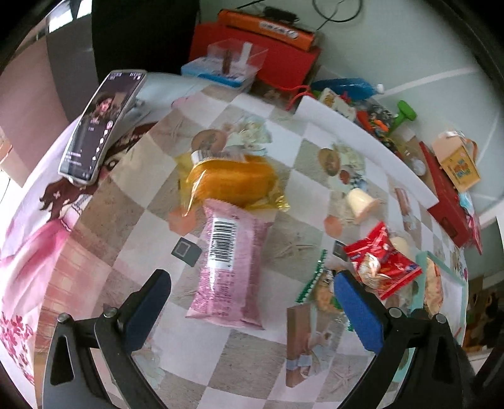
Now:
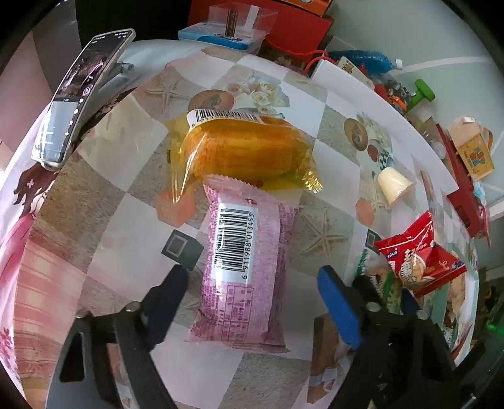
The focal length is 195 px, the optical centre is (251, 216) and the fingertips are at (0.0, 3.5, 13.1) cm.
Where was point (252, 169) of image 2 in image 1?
[238, 194]
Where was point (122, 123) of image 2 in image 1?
[142, 156]
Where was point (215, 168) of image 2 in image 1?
[211, 194]
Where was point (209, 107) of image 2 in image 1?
[207, 145]
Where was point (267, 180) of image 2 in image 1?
[249, 202]
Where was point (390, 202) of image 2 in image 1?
[356, 217]
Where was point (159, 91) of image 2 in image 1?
[168, 130]
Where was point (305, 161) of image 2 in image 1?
[277, 188]
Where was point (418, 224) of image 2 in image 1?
[375, 231]
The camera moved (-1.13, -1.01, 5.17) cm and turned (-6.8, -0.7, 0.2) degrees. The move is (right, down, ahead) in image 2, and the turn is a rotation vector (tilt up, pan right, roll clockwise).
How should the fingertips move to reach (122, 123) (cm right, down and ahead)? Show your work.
Same point in image 1: (142, 156)
Lens distortion: too large to triangulate
Depth ≈ 11.3 cm
Right of the camera ≈ -10.0 cm
Down from the camera ≈ -7.2 cm
Offset = (right, down, depth) − fingertips = (-10.0, -7.2, 11.3) − (0.0, 3.5, 13.1) = (-10.0, -10.7, -1.8) cm
Between the fingers? no
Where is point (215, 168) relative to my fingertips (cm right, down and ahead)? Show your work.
Same point in image 1: (211, 194)
Lens distortion: small
Without the rotation = (211, 194) rotated by (6.8, 0.7, -0.2) degrees = (213, 170)
Shift in x = 213 − 215 = -2 px, too small to triangulate
Depth ≈ 11.3 cm
Right of the camera = (x − centre x) × depth / focal length = (215 − 251) × 11.3 / 195 = -2.1 cm
Down from the camera = (y − centre y) × depth / focal length = (168 − 216) × 11.3 / 195 = -2.8 cm
Offset = (right, down, depth) − fingertips = (-2.1, -2.8, 11.3) − (0.0, 3.5, 13.1) = (-2.1, -6.3, -1.8) cm
Between the fingers? no
